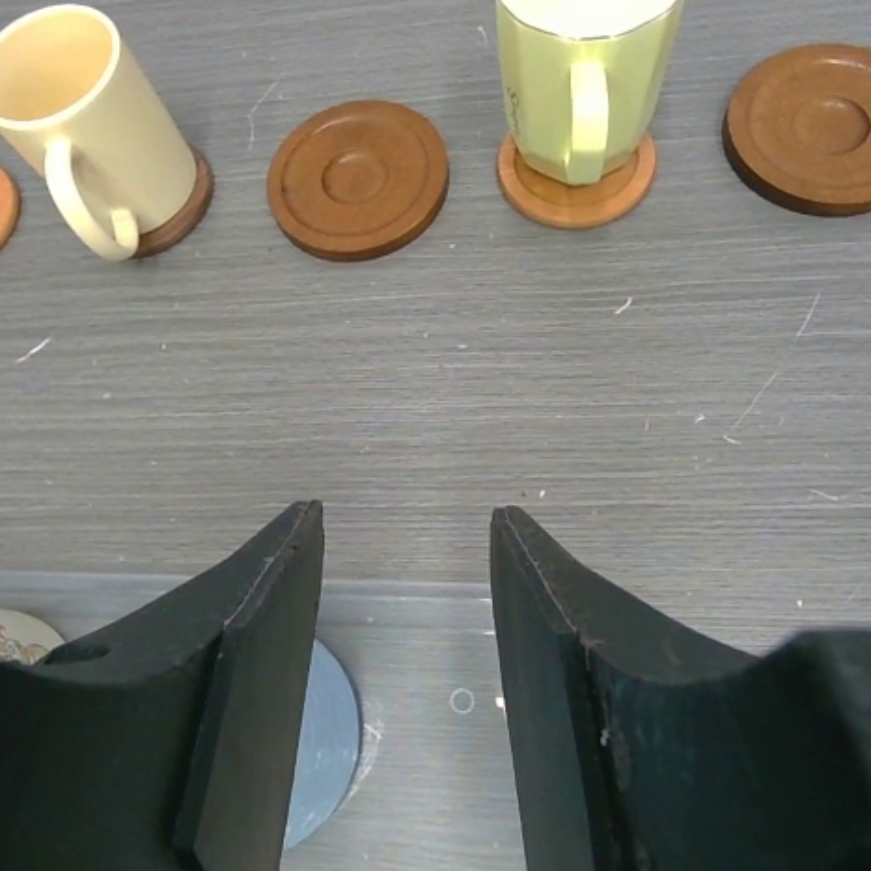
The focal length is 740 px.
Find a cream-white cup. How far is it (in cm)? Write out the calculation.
Location: (62, 88)
Edge pixels: (33, 168), (147, 80)
Span in the image = sqrt((147 - 33)^2 + (168 - 80)^2) = 144 px
Actual span ≈ 7.6 cm
Distance from the camera = focal length * actual span / span in the image = 740 * 7.6 / 144 = 39.1 cm
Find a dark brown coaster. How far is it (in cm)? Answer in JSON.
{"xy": [161, 237], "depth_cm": 44.0}
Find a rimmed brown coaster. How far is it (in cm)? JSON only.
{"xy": [832, 129], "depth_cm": 40.0}
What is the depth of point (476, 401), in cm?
38.3
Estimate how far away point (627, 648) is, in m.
0.074
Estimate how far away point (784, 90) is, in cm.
40.9
